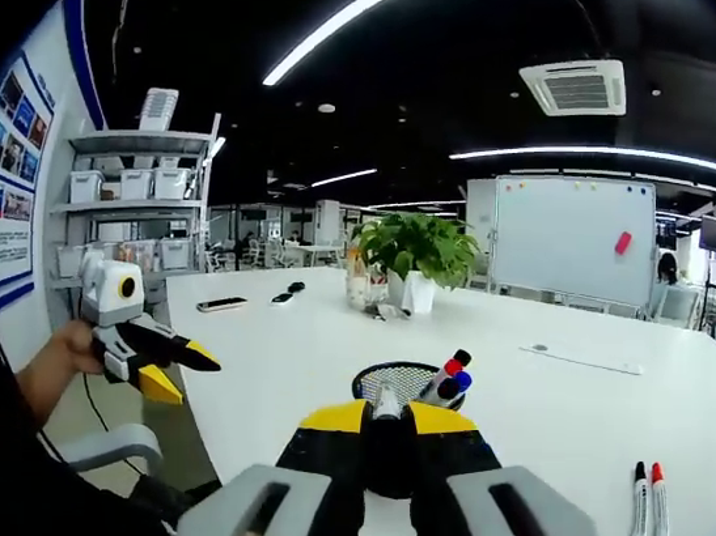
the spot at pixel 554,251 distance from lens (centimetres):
111.0
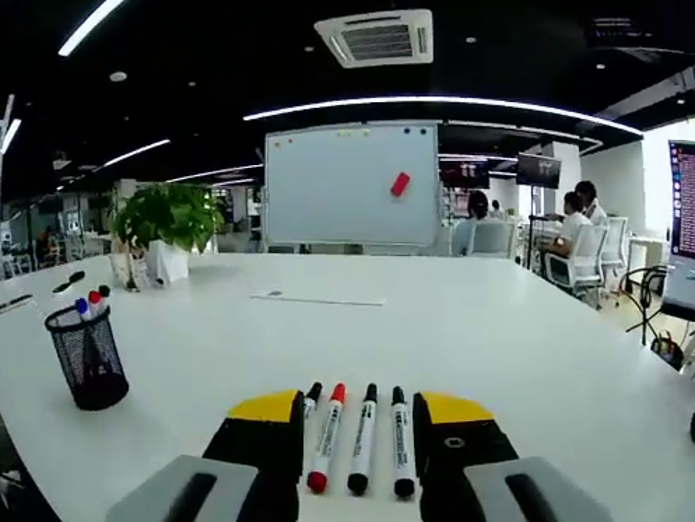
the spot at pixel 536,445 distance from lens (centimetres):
17.5
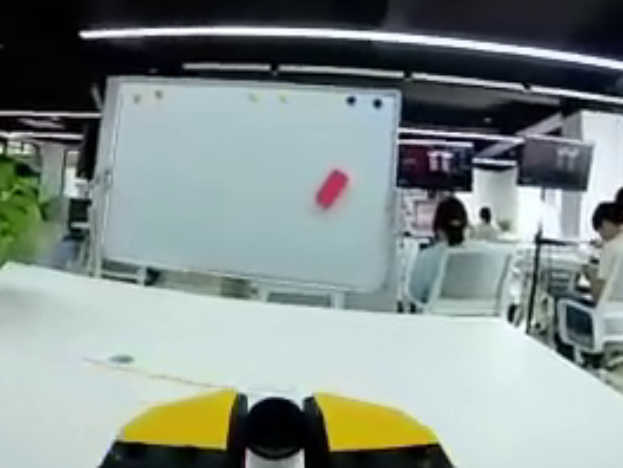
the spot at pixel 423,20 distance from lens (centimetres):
392.7
